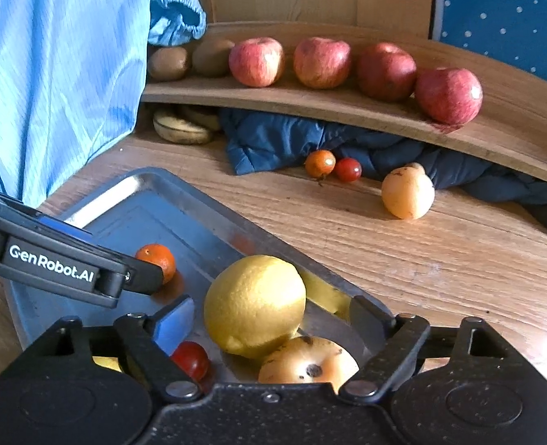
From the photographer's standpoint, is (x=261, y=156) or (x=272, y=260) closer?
(x=272, y=260)

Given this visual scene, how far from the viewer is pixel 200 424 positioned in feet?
0.148

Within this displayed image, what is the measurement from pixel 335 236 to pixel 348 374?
5.28 inches

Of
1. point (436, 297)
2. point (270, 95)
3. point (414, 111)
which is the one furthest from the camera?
point (270, 95)

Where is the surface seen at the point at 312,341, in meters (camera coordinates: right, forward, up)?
(0.019, 0.141, -0.058)

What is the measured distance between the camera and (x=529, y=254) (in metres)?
0.215

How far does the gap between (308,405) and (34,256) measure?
98 mm

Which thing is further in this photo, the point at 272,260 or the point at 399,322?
the point at 272,260

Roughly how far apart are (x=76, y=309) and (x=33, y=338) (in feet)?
0.149

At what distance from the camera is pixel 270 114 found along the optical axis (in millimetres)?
305

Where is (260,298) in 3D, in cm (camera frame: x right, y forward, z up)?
(-0.7, 15.1, -3.8)

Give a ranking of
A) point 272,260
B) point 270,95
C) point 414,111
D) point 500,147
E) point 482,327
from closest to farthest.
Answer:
point 482,327 → point 272,260 → point 500,147 → point 414,111 → point 270,95

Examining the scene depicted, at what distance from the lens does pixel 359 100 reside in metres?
0.289

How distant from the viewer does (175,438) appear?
4.1cm

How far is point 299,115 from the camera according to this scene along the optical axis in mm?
297

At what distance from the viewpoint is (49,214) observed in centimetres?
28.2

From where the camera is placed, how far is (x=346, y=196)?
28.3 centimetres

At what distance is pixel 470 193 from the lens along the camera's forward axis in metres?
0.276

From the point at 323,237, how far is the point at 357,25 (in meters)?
0.263

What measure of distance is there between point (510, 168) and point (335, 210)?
0.196 metres

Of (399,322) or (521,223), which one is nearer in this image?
(399,322)

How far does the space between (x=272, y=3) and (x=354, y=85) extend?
162mm

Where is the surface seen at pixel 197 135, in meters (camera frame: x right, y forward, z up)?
(-0.092, 0.353, 0.106)
